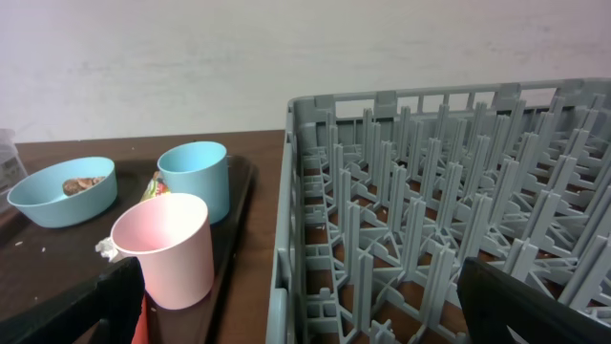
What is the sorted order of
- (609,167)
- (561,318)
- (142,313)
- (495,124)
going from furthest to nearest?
1. (495,124)
2. (609,167)
3. (142,313)
4. (561,318)

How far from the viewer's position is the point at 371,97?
18.70 inches

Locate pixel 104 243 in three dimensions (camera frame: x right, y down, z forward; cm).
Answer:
(-20.8, 7.6, 32.2)

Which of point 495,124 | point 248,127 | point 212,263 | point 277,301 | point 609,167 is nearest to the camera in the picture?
point 277,301

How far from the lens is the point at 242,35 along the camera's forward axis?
0.542 meters

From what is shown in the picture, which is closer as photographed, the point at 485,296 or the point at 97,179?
the point at 485,296

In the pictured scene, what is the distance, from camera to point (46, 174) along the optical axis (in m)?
0.425

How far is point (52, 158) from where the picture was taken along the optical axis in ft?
1.915

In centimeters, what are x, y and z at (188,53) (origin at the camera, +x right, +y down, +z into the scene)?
(-20.7, -21.3, 56.0)

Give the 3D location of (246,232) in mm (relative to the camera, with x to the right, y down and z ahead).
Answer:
(-66, 74, 367)

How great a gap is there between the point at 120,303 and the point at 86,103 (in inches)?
26.83

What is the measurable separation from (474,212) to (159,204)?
277 mm

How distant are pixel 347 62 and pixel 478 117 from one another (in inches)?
9.36

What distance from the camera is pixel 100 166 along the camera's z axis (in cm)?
44.0

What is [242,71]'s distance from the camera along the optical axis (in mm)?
572

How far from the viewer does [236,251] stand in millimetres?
340

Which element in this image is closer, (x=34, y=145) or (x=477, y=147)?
(x=477, y=147)

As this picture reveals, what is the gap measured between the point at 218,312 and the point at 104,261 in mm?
154

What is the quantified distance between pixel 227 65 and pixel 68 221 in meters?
0.353

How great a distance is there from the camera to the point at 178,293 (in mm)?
260

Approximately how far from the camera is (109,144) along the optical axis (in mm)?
619

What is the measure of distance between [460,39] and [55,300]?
0.623 metres
